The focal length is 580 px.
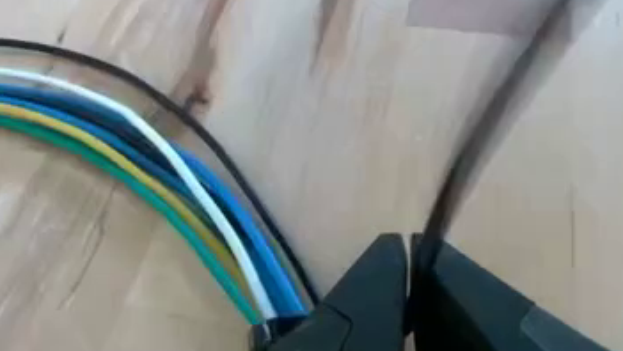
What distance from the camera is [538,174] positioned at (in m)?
0.13

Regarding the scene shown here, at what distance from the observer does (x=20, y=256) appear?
133 millimetres

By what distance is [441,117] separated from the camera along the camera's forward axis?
14.6 cm

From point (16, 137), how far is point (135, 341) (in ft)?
0.23

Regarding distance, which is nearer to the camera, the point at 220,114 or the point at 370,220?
the point at 370,220

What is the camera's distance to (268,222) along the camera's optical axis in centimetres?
13.1

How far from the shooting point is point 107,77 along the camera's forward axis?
16.6 cm

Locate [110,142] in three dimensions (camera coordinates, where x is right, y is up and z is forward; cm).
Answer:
(-5.0, 0.8, 14.6)

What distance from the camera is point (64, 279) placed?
12.8 centimetres

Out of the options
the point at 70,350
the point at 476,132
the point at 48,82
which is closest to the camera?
the point at 70,350

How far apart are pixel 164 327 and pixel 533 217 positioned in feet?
0.27

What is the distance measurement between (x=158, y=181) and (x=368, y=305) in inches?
3.07

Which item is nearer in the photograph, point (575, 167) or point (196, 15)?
point (575, 167)

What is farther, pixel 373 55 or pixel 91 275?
pixel 373 55

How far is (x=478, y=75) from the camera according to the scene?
0.500 feet

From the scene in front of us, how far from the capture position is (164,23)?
176 millimetres

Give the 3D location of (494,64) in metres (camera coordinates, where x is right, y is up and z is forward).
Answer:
(0.050, 0.030, 0.154)

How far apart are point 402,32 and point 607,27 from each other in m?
0.06

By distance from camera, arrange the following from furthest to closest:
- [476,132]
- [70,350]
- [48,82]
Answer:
[48,82], [476,132], [70,350]

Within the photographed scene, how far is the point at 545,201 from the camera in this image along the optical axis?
130mm

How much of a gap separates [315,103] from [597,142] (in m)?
0.07

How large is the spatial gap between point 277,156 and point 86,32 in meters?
0.08

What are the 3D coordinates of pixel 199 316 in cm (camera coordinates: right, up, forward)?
(-2.3, -2.9, 12.0)
